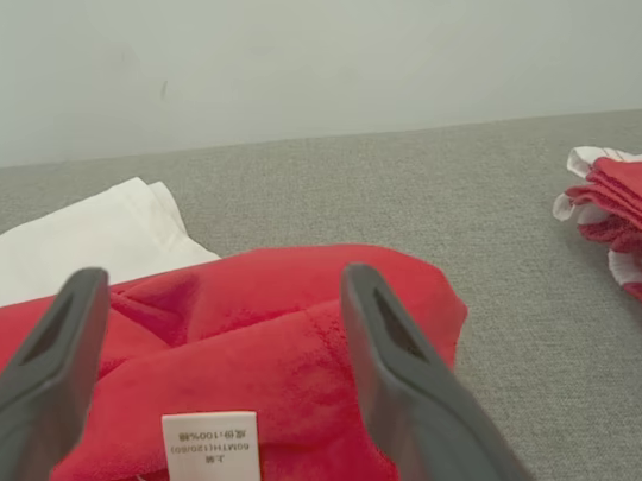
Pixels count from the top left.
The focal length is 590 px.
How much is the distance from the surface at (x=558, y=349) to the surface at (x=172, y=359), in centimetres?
I get 15.9 cm.
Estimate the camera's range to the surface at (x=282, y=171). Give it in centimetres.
Roughly 39.0 cm from the viewpoint.
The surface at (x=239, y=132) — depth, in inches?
The surface at (x=239, y=132) sits about 23.5 in away.
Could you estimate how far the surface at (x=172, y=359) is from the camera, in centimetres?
The surface at (x=172, y=359) sits about 17.3 cm away.
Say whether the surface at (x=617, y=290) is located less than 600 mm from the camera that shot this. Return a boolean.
true
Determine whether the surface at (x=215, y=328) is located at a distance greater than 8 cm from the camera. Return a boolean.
true
